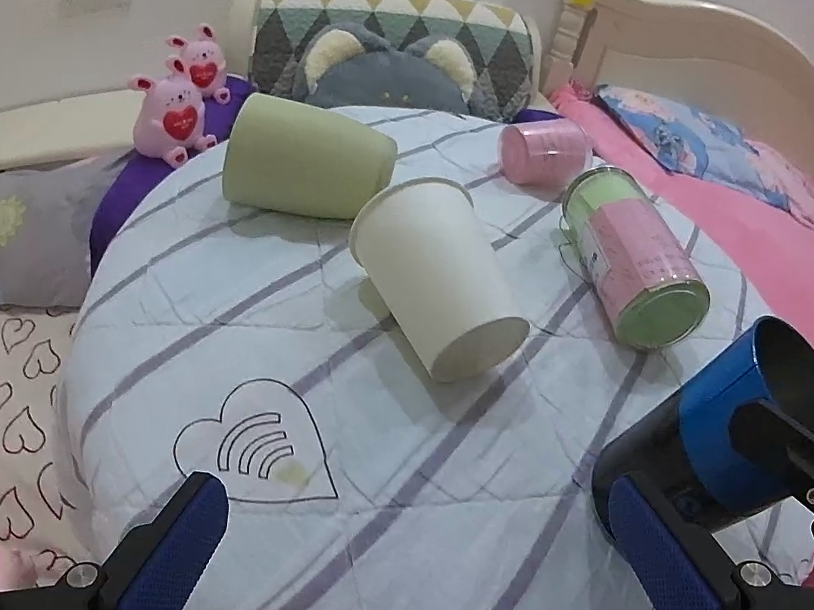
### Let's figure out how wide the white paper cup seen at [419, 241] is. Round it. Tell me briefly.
I'd put it at 6 centimeters.

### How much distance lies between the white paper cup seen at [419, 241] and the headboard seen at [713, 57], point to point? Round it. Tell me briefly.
That's roughly 157 centimeters.

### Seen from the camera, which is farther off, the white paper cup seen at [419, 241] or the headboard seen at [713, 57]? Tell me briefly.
The headboard lies farther out.

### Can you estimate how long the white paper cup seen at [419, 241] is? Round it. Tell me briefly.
10 centimeters, roughly.

